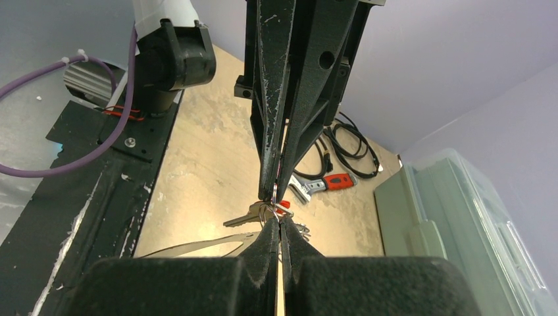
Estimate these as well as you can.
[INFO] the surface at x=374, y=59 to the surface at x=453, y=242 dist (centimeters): 45
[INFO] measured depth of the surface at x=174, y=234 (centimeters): 37
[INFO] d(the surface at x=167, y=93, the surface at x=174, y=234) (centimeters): 19
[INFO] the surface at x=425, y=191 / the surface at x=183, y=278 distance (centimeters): 67
